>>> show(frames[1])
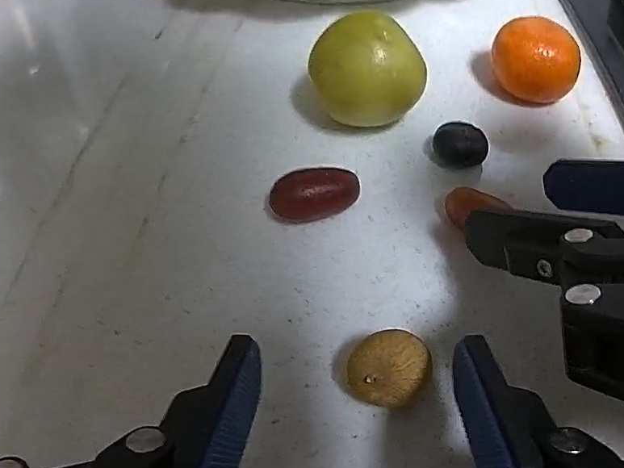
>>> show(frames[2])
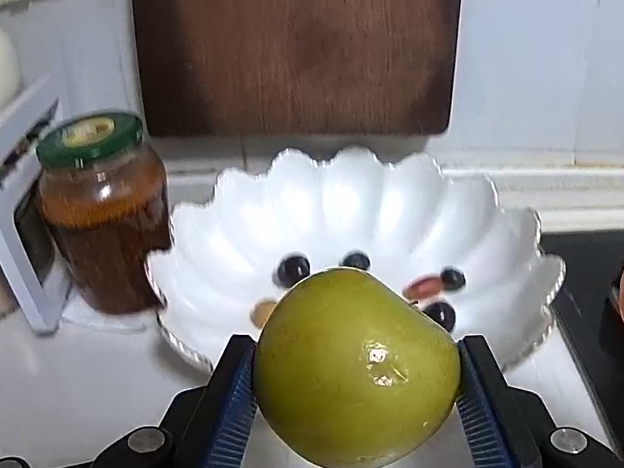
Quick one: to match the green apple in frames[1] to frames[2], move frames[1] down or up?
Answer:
down
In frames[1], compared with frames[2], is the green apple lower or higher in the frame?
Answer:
higher
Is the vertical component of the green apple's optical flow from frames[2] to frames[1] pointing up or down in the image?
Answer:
up
